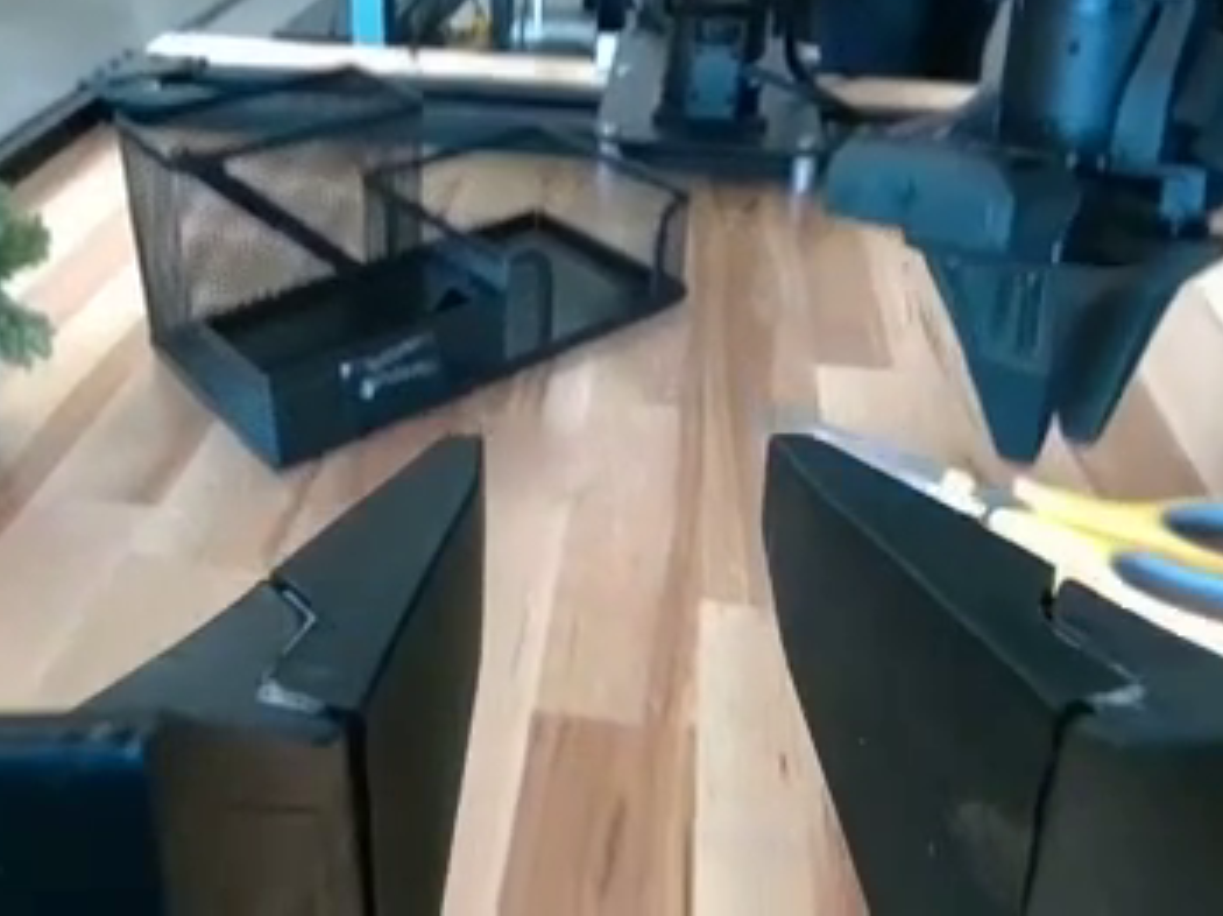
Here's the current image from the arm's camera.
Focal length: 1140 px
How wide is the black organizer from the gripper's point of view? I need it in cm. About 12.4 centimetres
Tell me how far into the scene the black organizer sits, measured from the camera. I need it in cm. About 46.5 centimetres
